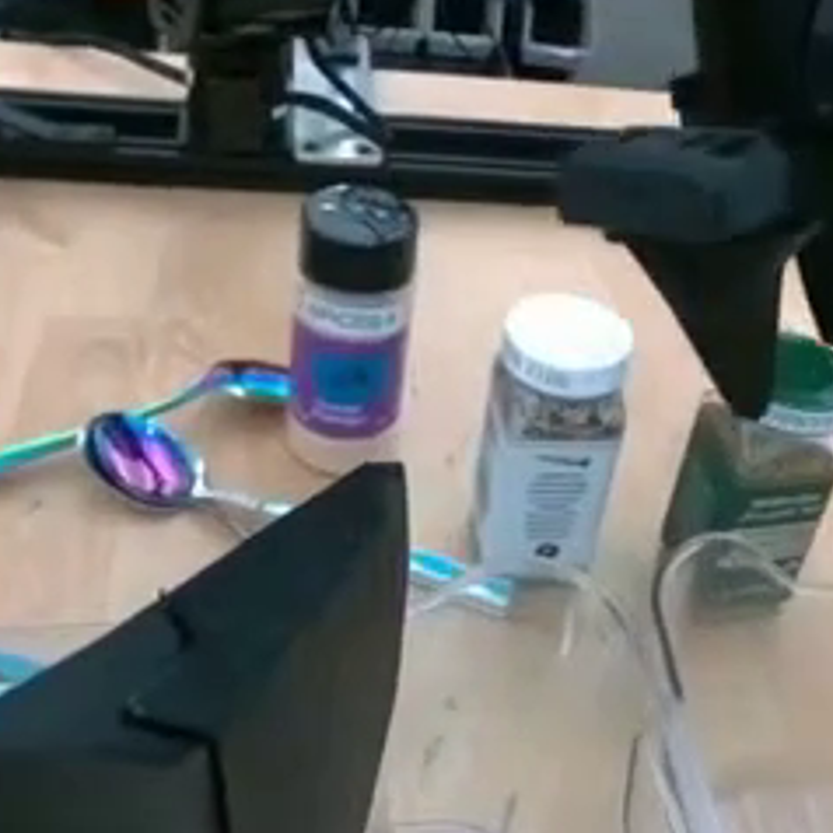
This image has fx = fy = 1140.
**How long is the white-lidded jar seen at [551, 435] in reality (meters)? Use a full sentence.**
Tip to tip, the white-lidded jar seen at [551, 435] measures about 0.109 metres.

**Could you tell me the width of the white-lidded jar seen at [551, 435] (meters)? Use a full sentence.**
The width of the white-lidded jar seen at [551, 435] is 0.048 metres.

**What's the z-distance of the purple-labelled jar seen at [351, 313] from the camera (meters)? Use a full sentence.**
In this image, the depth of the purple-labelled jar seen at [351, 313] is roughly 0.422 metres.

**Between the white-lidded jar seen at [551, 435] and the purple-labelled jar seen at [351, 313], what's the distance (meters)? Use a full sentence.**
The 3D distance between the white-lidded jar seen at [551, 435] and the purple-labelled jar seen at [351, 313] comes to 0.091 metres.

